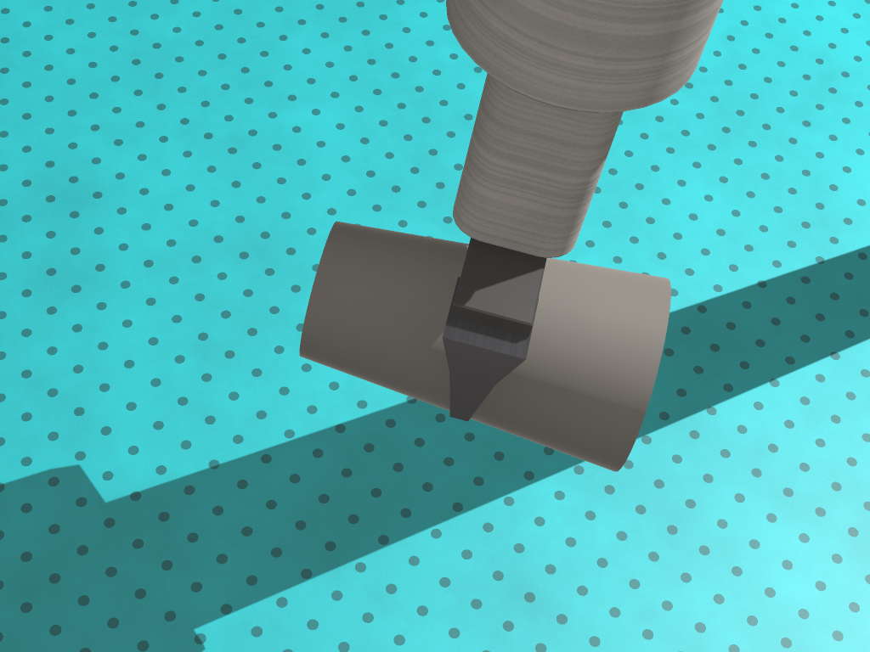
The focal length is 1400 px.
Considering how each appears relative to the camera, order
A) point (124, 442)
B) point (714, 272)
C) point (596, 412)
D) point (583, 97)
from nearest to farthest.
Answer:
point (583, 97)
point (596, 412)
point (124, 442)
point (714, 272)

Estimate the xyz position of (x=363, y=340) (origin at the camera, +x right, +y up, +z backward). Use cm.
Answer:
(-2.3, -0.4, -44.4)

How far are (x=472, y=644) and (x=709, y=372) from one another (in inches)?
8.97

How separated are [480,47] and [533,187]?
0.05 metres

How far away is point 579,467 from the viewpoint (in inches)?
31.21

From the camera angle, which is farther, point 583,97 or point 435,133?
point 435,133

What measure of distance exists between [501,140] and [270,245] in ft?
1.70

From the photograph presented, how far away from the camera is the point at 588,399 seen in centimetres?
43.6

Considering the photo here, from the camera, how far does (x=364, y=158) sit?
91.5cm

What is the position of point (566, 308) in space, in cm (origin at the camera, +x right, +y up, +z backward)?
(4.1, 0.5, -43.8)

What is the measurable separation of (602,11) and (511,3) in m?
0.02

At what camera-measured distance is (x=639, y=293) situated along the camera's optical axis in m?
0.44

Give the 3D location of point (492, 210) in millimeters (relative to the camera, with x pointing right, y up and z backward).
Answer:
(16, 32, -384)

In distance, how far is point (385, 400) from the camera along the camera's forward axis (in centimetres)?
80.9

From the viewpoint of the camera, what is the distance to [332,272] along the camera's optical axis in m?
0.44

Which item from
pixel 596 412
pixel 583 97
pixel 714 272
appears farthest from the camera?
pixel 714 272

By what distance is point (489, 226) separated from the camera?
0.39 m

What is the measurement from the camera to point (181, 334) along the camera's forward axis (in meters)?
0.83

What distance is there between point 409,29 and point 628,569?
1.408 ft

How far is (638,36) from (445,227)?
1.844 ft

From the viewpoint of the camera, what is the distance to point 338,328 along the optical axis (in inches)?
17.47

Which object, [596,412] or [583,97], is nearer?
[583,97]
